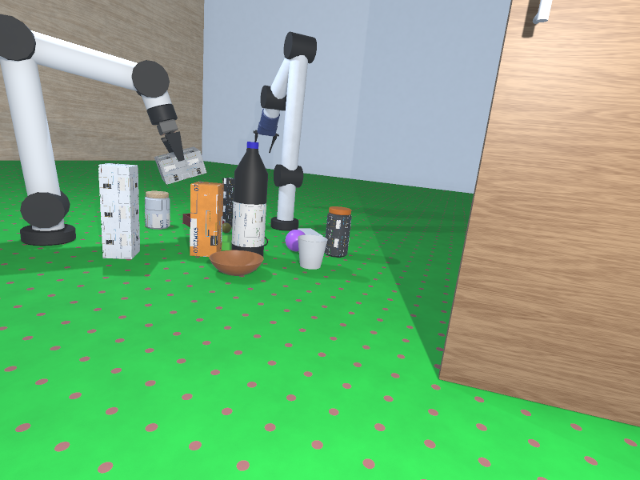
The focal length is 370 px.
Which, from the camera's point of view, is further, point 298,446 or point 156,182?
point 156,182

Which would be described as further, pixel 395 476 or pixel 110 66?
pixel 110 66

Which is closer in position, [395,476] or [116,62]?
[395,476]

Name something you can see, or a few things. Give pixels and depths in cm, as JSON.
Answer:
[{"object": "cup", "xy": [311, 250], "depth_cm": 96.0}, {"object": "box", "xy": [181, 167], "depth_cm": 107.9}, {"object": "jar", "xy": [338, 231], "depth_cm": 108.5}]

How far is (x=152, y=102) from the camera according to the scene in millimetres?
1022

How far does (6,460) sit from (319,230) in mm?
1173

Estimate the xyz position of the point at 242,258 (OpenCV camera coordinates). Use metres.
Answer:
(-0.199, 0.046, 0.955)

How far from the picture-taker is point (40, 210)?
0.945 meters

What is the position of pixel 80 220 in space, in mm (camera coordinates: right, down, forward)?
(-811, -66, 1254)

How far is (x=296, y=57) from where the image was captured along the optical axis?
1.242 meters

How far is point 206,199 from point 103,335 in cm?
46.3

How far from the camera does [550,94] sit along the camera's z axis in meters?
0.431

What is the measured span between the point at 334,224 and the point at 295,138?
419mm

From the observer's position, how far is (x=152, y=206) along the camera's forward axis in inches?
47.57

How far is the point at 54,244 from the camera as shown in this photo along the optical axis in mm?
973

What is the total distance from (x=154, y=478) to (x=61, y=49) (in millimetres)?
1001

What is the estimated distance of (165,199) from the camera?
1224 mm

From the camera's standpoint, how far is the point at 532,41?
0.425m
